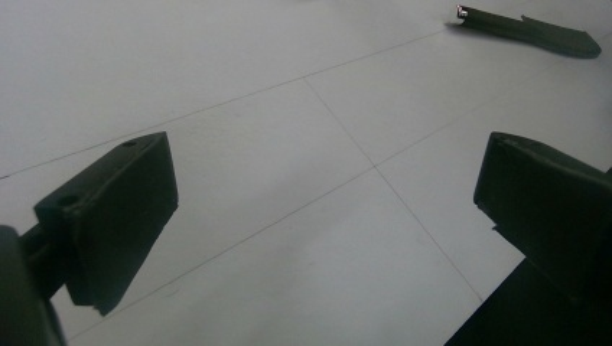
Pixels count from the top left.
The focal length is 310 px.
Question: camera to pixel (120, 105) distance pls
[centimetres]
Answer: 20

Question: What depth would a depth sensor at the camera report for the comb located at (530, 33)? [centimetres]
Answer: 35

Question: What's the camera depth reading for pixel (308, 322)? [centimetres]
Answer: 16

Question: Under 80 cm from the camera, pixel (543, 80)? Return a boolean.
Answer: True

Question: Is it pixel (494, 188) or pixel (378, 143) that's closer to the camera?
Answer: pixel (494, 188)

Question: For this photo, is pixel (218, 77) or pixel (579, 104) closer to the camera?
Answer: pixel (218, 77)

